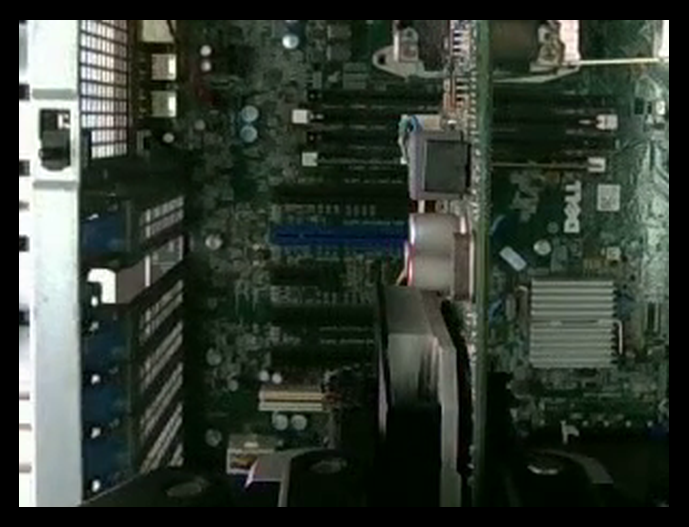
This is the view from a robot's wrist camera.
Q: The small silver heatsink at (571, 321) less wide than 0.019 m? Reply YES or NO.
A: NO.
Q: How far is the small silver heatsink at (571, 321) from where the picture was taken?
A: 0.423 m.
